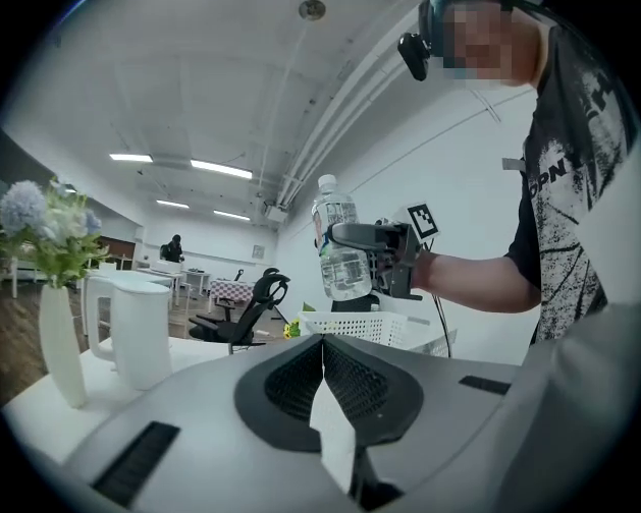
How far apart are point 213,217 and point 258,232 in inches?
75.50

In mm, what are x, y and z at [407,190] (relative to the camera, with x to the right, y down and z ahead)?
(670, -514, 1053)

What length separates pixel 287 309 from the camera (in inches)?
138.97

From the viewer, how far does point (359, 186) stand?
1.653m

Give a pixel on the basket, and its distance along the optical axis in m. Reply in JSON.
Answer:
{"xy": [358, 324], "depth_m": 0.454}

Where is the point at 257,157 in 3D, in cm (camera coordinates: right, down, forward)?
(-146.9, -231.9, 309.3)

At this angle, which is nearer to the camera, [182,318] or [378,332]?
[378,332]

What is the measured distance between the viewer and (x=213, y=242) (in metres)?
5.316

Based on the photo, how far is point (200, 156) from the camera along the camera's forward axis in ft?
9.423

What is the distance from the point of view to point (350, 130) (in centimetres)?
206.2

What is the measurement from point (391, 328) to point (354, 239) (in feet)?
1.477

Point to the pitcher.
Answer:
(134, 328)

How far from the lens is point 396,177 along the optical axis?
1156 mm

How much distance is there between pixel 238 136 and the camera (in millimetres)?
2473

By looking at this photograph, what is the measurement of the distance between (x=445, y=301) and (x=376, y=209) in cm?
96.6

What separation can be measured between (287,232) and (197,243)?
3.780 metres

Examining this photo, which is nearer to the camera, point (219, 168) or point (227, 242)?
point (219, 168)

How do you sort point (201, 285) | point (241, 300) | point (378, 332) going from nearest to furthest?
point (378, 332) → point (241, 300) → point (201, 285)

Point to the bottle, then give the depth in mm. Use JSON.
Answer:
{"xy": [340, 251], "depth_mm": 197}

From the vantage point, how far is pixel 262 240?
6.121 meters
